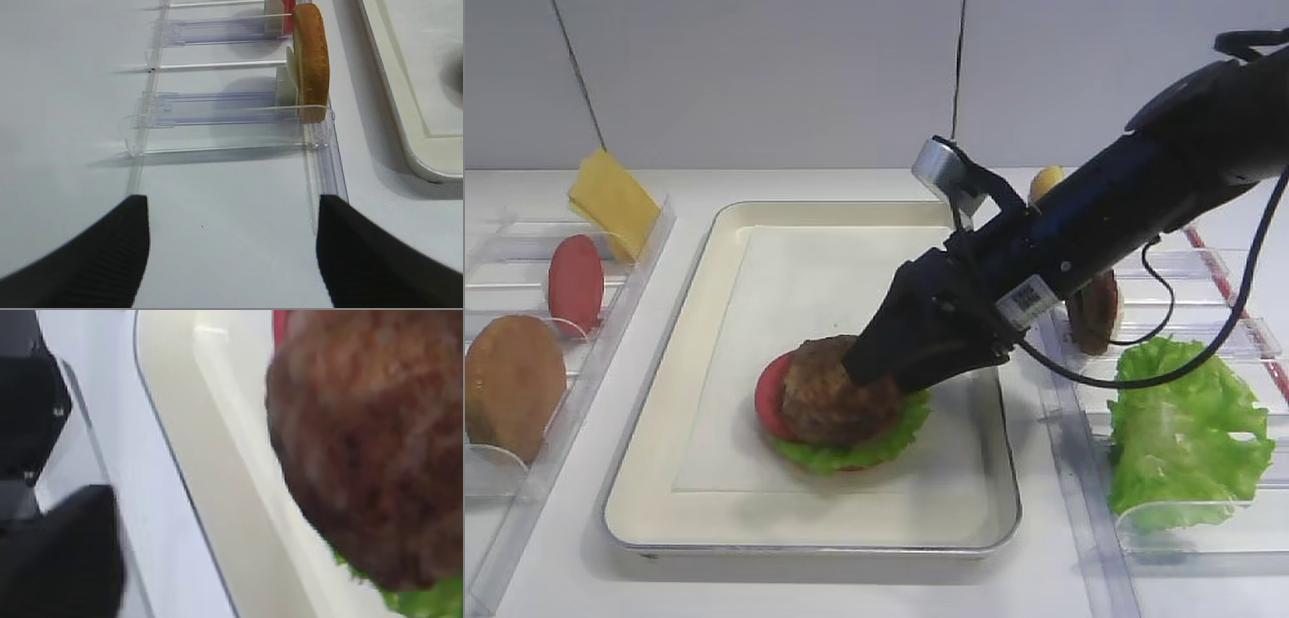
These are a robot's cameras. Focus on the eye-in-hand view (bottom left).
**Question:** Is the gap between the fingertips and the patty at (433, 367) smaller than 8 centimeters?
**Answer:** yep

